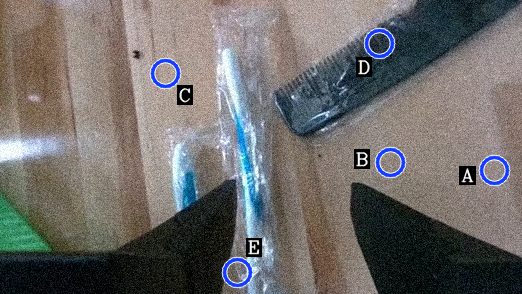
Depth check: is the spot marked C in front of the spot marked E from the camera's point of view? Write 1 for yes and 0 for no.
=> 0
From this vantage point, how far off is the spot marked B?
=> Approximately 14.7 centimetres
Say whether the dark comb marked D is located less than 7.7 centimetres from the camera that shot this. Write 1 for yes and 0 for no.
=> 0
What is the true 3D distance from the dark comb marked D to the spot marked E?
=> Approximately 14.3 centimetres
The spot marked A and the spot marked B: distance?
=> Approximately 4.8 centimetres
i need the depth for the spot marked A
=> Approximately 13.5 centimetres
